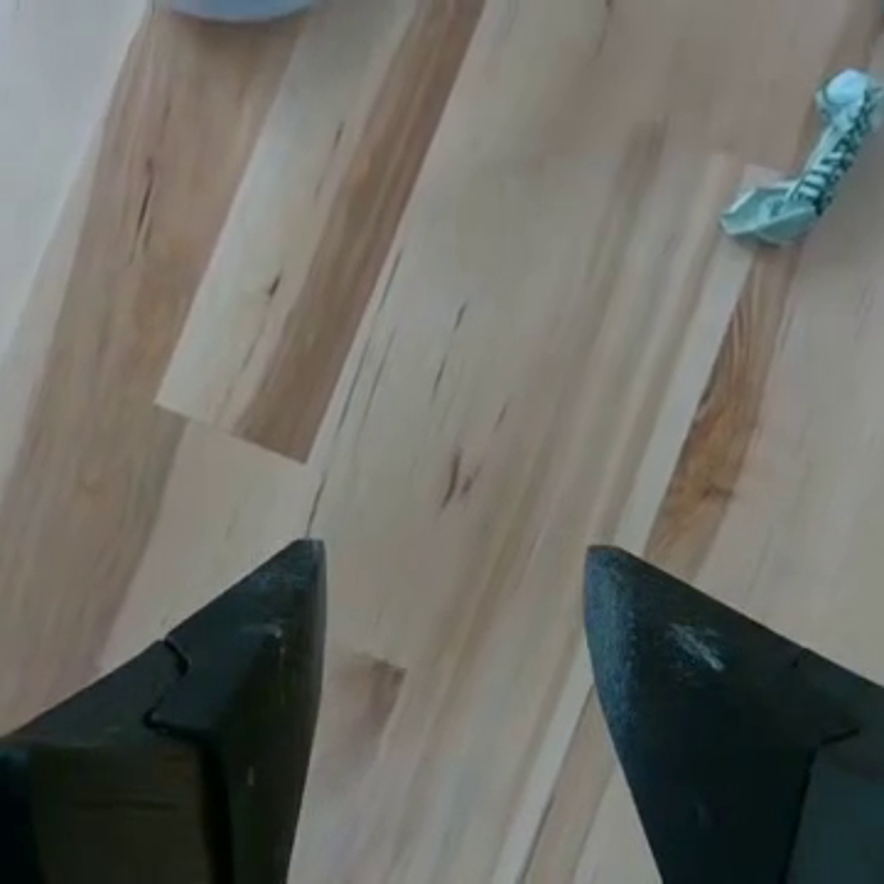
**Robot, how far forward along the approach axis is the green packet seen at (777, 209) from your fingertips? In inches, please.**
4.1in

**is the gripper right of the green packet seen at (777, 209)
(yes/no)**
No

